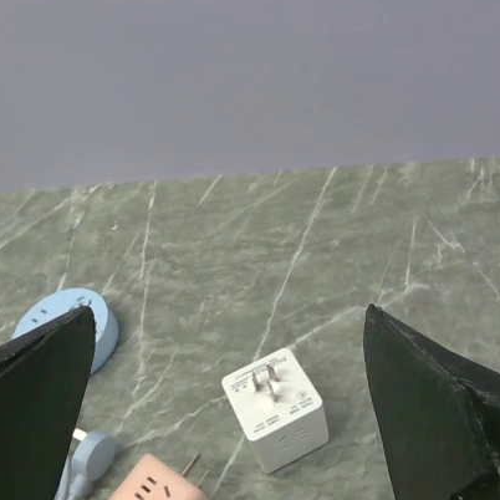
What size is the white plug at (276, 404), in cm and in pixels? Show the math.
Real size ≈ 8.1 cm
Edge pixels: (255, 361), (302, 456)
Size in the image = sqrt((302 - 255)^2 + (456 - 361)^2) = 106 px
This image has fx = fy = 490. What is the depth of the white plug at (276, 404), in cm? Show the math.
Distance from the camera = focal length * real size / size in the image = 490 * 8.1 / 106 = 37.4 cm
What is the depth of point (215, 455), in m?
0.40
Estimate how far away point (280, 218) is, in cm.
57.3
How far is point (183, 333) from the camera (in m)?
0.49
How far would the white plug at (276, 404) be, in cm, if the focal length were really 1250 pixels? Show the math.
Distance from the camera = focal length * real size / size in the image = 1250 * 8.1 / 106 = 95.5 cm
